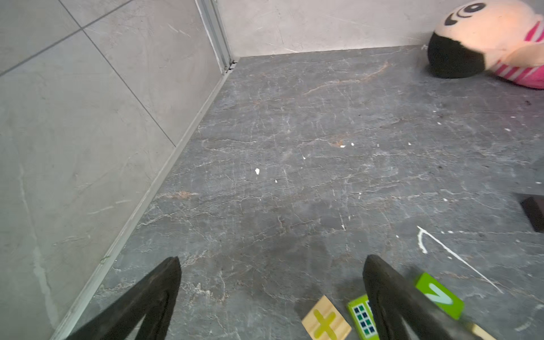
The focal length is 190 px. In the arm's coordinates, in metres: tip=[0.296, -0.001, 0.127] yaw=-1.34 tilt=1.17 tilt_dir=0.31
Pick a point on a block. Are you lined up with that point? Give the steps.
Block: pixel (325, 325)
Spot straight below the gripper: (292, 298)
Offset right in the picture ≈ 0.027 m
Offset up in the picture ≈ -0.020 m
Picture right, in the arm's axes = (cos(yaw), sin(yaw)) = (cos(-1.34), sin(-1.34)) = (0.229, -0.973)
Picture up, in the arm's axes = (-sin(yaw), cos(yaw)) = (0.973, 0.229)
Move = offset right × picture right + offset up × picture up = 0.027 × (0.229, -0.973) + (-0.020) × (0.973, 0.229) = (-0.013, -0.031) m
Target = tip + move = (0.296, -0.001) + (-0.013, -0.031) = (0.283, -0.032) m
Distance to move = √((-0.013)² + (-0.031)²) = 0.034 m
Lined up (within 0.02 m)? 0.034 ≥ 0.02, so no
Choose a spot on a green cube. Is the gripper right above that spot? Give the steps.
Green cube: pixel (427, 285)
Spot straight below the gripper: (292, 298)
Offset right in the picture ≈ 0.115 m
Offset up in the picture ≈ 0.005 m
Picture right, in the arm's axes = (cos(yaw), sin(yaw)) = (cos(-1.34), sin(-1.34)) = (0.229, -0.973)
Picture up, in the arm's axes = (-sin(yaw), cos(yaw)) = (0.973, 0.229)
Move = offset right × picture right + offset up × picture up = 0.115 × (0.229, -0.973) + 0.005 × (0.973, 0.229) = (0.031, -0.111) m
Target = tip + move = (0.296, -0.001) + (0.031, -0.111) = (0.327, -0.112) m
Distance to move = √(0.031² + (-0.111)²) = 0.115 m
Lined up (within 0.02 m)? 0.115 ≥ 0.02, so no
